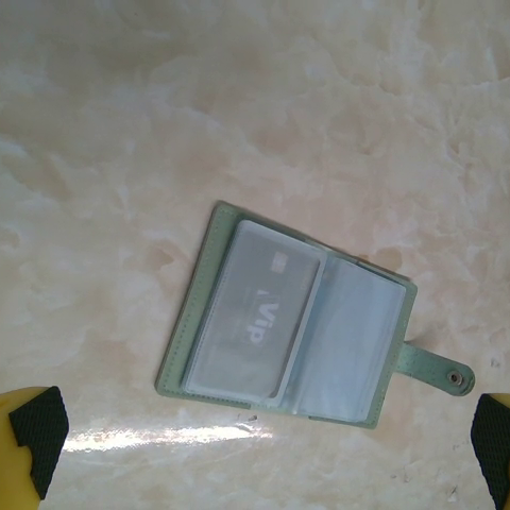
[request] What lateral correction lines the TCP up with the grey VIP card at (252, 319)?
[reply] Left 0.01 meters.
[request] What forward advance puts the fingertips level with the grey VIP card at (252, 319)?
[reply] 0.12 meters.
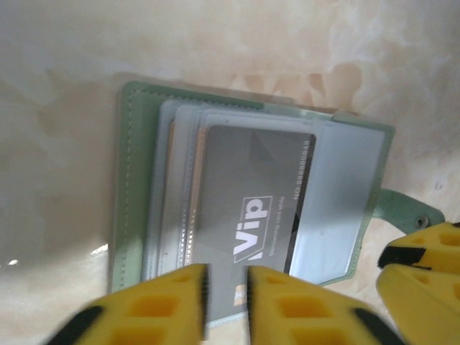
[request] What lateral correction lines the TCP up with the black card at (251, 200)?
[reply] Right 0.01 meters.
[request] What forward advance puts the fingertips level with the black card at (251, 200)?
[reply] 0.03 meters.
